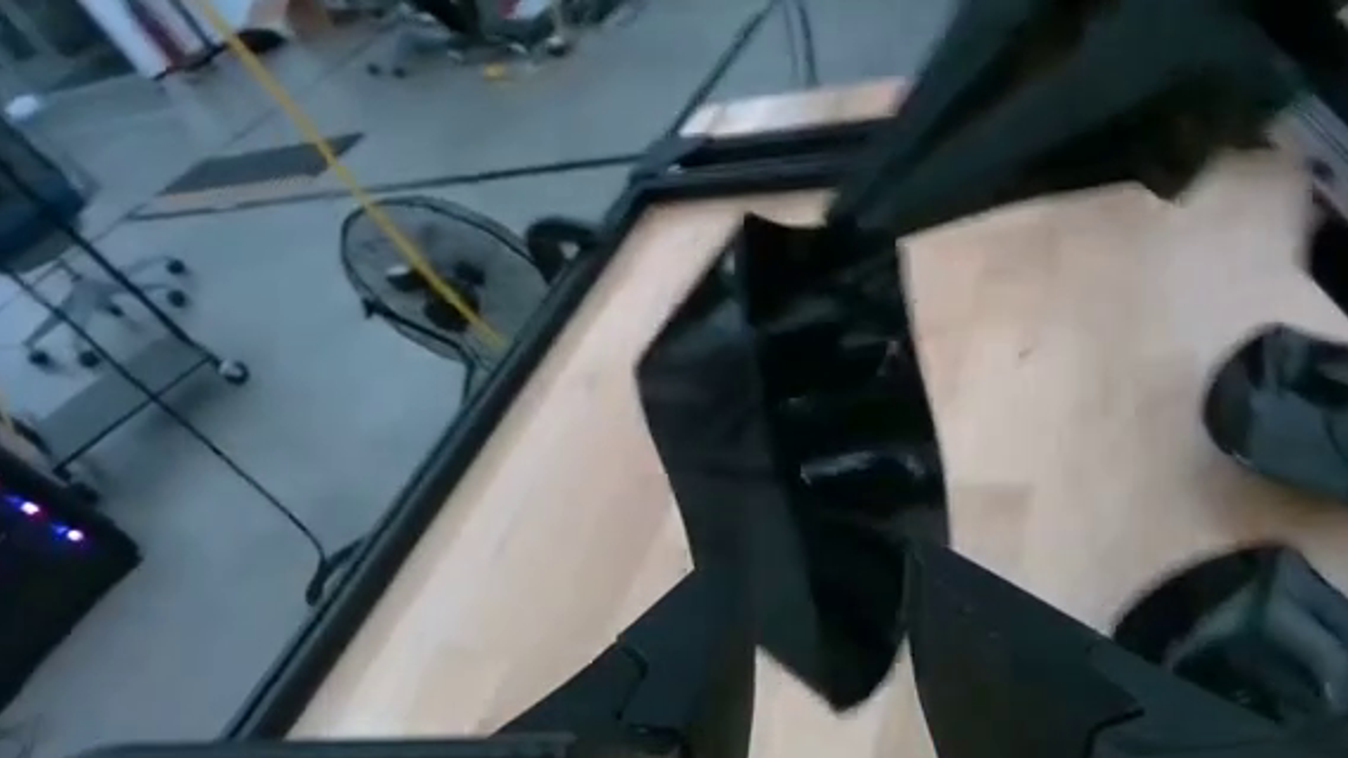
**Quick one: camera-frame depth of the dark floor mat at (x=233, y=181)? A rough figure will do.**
168 in

